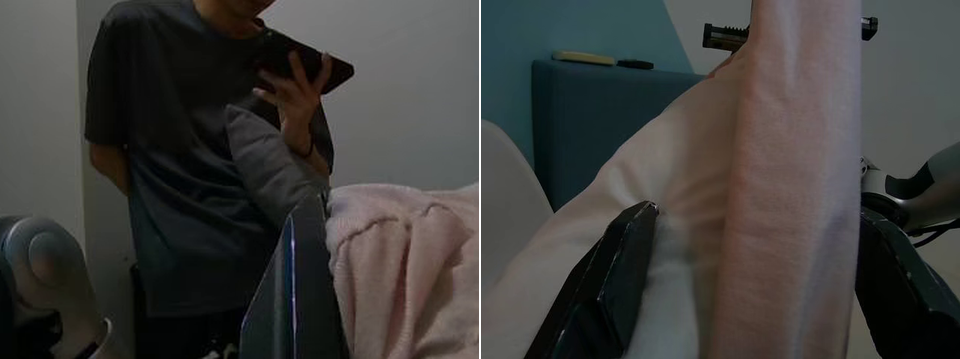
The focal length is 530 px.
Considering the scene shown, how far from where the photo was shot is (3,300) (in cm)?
28.3

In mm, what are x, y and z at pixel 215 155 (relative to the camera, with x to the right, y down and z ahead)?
(-40, -44, 946)

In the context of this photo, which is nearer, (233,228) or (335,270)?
(335,270)

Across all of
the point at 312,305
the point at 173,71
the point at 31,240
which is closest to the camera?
the point at 312,305

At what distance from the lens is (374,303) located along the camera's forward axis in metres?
0.073

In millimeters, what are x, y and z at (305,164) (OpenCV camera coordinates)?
(112, -27, 896)

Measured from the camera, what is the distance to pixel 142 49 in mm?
931

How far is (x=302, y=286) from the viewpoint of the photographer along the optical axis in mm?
75

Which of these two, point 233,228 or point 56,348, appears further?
point 233,228

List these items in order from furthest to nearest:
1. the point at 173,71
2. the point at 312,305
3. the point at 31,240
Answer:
the point at 173,71 > the point at 31,240 > the point at 312,305

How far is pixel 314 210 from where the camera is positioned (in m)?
0.097

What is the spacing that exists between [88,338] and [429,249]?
1.077 feet

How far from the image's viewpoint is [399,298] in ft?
0.244

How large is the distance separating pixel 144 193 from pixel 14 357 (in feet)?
2.292

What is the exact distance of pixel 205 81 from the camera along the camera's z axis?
94.5 centimetres

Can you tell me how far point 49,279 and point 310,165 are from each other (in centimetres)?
62.4

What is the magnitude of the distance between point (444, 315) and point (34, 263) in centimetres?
29.2

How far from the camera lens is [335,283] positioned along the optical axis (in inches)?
2.99

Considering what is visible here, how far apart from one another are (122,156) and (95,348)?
2.185ft

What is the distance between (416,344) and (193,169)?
885 mm

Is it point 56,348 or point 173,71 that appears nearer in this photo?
point 56,348

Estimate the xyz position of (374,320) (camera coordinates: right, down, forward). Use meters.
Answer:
(0.018, 0.019, 0.072)

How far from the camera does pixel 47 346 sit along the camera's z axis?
0.347 m
